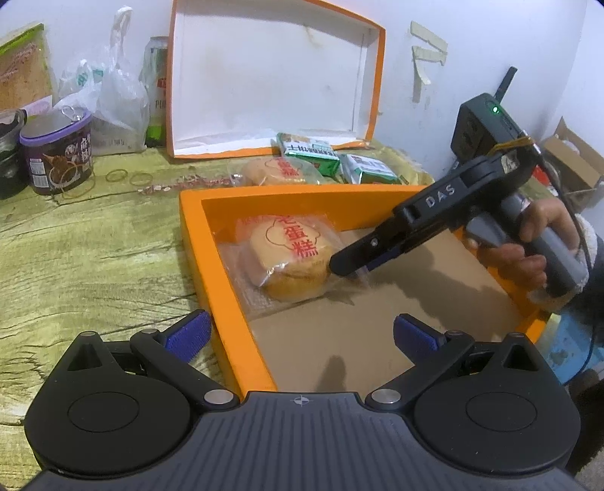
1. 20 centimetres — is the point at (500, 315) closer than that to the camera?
no
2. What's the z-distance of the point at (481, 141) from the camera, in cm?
18.2 centimetres
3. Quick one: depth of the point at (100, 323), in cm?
16.9 centimetres
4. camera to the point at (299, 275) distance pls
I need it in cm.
20.5 centimetres
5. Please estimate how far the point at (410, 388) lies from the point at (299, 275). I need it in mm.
146 millimetres
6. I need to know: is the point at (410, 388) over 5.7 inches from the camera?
no
